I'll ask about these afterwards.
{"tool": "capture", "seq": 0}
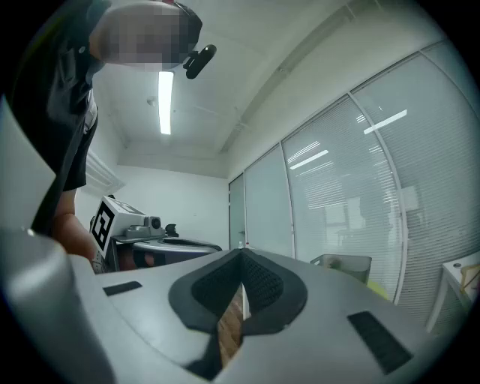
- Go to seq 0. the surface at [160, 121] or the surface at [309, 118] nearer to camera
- The surface at [309, 118]
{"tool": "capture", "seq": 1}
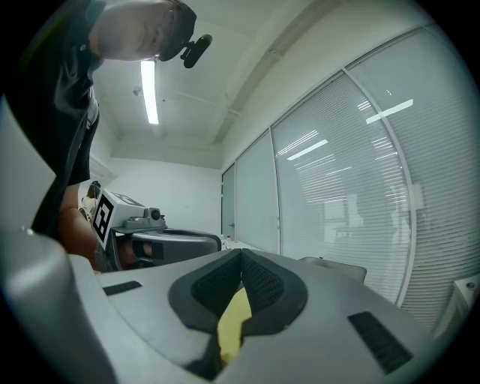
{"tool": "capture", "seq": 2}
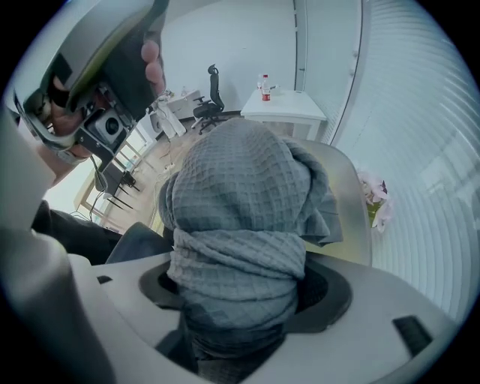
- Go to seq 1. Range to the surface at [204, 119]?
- About 2.5 m
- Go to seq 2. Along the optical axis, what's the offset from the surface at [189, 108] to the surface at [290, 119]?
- About -1.6 m
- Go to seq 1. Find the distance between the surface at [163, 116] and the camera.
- About 2.1 m
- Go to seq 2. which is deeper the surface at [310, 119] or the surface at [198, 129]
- The surface at [198, 129]
